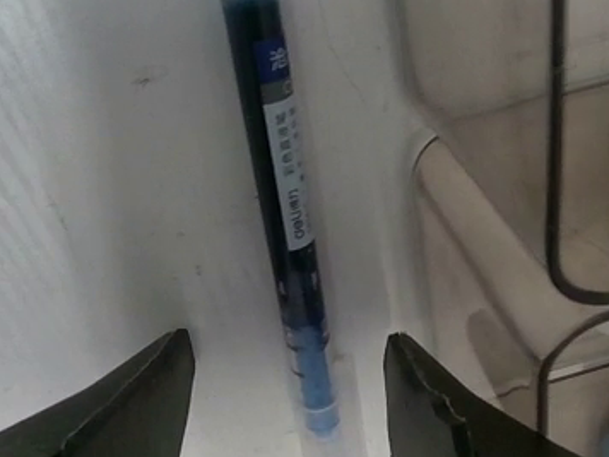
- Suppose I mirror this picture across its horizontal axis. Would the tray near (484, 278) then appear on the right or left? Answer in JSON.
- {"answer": "right"}
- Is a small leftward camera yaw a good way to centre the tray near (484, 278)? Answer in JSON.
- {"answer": "no"}
